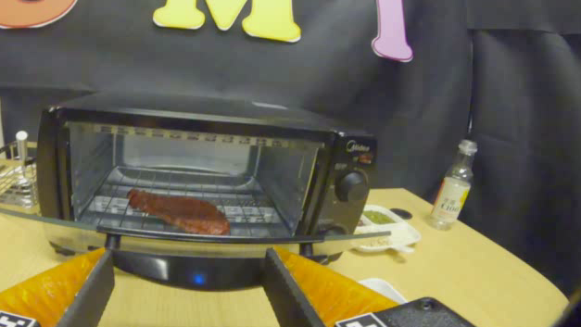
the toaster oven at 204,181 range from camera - 46.0 cm.
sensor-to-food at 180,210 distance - 32.8 cm.
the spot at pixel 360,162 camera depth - 31.6 cm.
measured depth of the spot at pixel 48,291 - 7.7 cm.
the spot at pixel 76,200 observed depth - 25.2 cm.
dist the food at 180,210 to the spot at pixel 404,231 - 39.5 cm.
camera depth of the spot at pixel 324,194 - 31.7 cm.
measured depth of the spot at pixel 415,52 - 82.0 cm.
